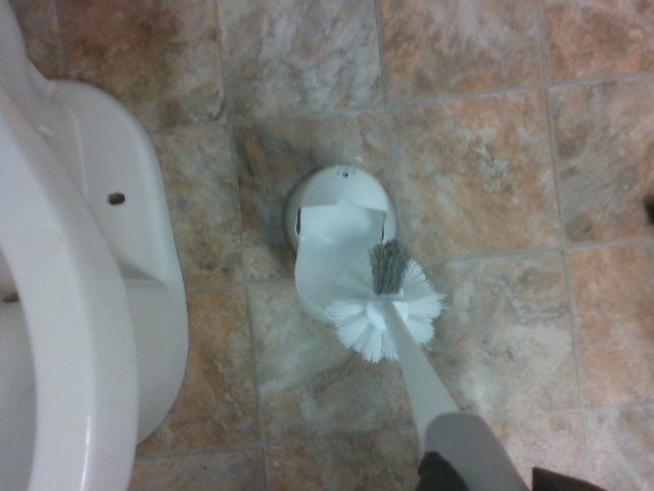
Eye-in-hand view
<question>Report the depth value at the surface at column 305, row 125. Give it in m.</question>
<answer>Roughly 0.781 metres.</answer>
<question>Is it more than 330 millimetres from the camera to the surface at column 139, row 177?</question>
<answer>yes</answer>
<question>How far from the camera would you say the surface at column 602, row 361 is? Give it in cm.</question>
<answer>Approximately 77.2 centimetres.</answer>
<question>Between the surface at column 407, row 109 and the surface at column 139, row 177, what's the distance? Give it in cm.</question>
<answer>Approximately 34.1 centimetres.</answer>
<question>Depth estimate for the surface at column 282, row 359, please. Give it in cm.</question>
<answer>Roughly 77.6 centimetres from the viewpoint.</answer>
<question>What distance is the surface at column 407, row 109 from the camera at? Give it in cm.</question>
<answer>77.8 centimetres or so.</answer>
